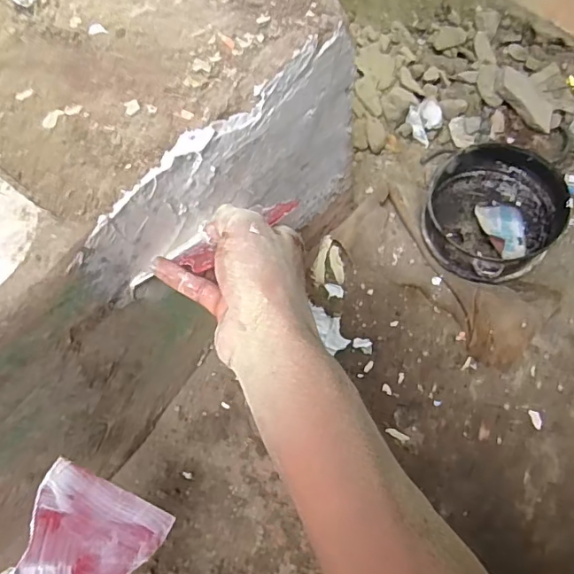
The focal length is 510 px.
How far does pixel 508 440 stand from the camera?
0.562 m

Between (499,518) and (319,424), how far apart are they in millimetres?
376

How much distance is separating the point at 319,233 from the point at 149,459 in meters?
0.343

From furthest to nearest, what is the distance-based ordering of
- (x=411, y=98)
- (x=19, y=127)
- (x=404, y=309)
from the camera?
(x=411, y=98), (x=404, y=309), (x=19, y=127)

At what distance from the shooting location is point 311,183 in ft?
1.818

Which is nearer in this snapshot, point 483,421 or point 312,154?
point 312,154

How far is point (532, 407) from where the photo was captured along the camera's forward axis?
0.574 meters

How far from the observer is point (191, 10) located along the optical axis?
0.425 meters

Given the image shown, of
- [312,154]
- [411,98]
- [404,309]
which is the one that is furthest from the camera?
[411,98]

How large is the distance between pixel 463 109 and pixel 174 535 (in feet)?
2.253

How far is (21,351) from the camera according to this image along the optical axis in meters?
0.359

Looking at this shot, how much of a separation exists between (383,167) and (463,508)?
467 millimetres

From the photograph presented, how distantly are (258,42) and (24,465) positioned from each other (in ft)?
1.298

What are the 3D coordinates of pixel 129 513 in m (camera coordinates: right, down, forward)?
(-0.138, 0.201, 0.442)

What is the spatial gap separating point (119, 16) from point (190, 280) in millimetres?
218

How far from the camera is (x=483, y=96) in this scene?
0.757 m

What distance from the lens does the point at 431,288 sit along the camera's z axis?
2.098ft

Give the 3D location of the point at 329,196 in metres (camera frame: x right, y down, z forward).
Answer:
(0.053, -0.105, 0.606)

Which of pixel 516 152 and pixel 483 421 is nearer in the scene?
pixel 483 421

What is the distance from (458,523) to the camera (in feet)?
1.761

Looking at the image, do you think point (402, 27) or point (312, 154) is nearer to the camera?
point (312, 154)

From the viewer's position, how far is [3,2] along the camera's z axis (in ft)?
1.407

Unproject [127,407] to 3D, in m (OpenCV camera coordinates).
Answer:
(-0.163, 0.127, 0.529)
